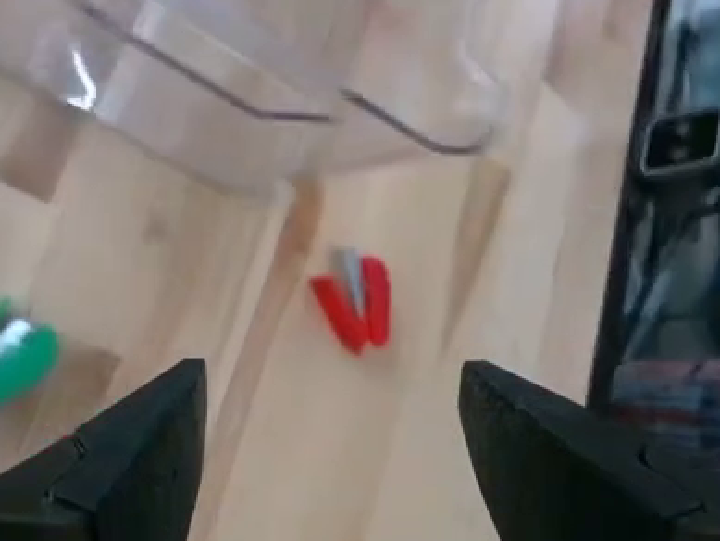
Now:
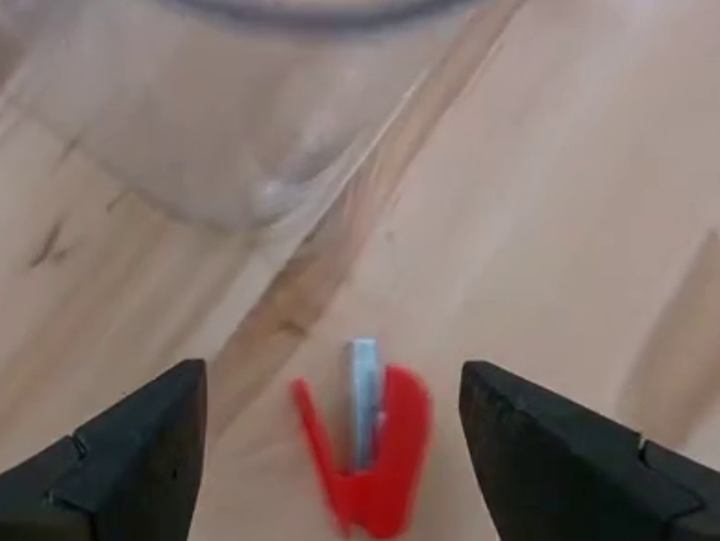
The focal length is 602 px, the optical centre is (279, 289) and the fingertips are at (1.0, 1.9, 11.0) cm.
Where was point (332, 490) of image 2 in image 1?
[342, 332]
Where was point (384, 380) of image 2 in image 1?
[362, 265]
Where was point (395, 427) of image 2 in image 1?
[373, 288]
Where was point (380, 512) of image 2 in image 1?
[375, 334]
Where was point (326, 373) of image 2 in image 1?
[325, 269]
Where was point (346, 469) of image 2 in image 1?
[353, 315]
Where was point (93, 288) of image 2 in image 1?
[187, 249]
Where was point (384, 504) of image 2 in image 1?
[377, 329]
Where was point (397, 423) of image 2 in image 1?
[374, 286]
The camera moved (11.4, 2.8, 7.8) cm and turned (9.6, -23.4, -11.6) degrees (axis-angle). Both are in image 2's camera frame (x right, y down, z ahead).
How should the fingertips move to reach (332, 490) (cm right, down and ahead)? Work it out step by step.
In image 1: (342, 332)
Lens distortion: small
Without the rotation = (342, 332) rotated by (-9.6, 23.4, 11.6) degrees = (599, 492)
Shift in x = 599 - 332 = 267 px
Pixels from centre = 599 - 279 = 320 px
Depth = (focal length * move right - pixels from centre * move ahead) / shift = (602 * 11.4 - 320 * 7.8) / 267 = (6862.8 - 2496) / 267 = 4366.8 / 267 = 16.4 cm
Right of the camera = (x - centre x) * depth / focal length = (332 - 279) * 16.4 / 602 = 1.4 cm
Down from the camera = (y - centre y) * depth / focal length = (490 - 289) * 16.4 / 602 = 5.5 cm
Offset = (right, down, depth) - fingertips = (1.4, 5.5, 16.4) - (1.0, 1.9, 11.0) = (0.4, 3.6, 5.4) cm
Would the fingertips close on that exact spot? no
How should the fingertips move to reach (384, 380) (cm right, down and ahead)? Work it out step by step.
In image 1: (362, 265)
Lens distortion: small
Without the rotation = (362, 265) rotated by (-9.6, 23.4, 11.6) degrees = (638, 420)
Shift in x = 638 - 384 = 254 px
Pixels from centre = 638 - 279 = 359 px
Depth = (focal length * move right - pixels from centre * move ahead) / shift = (602 * 11.4 - 359 * 7.8) / 254 = (6862.8 - 2800.2) / 254 = 4062.6 / 254 = 16.0 cm
Right of the camera = (x - centre x) * depth / focal length = (384 - 279) * 16.0 / 602 = 2.8 cm
Down from the camera = (y - centre y) * depth / focal length = (380 - 289) * 16.0 / 602 = 2.4 cm
Offset = (right, down, depth) - fingertips = (2.8, 2.4, 16.0) - (1.0, 1.9, 11.0) = (1.8, 0.5, 5.0) cm
Would the fingertips close on that exact spot? no
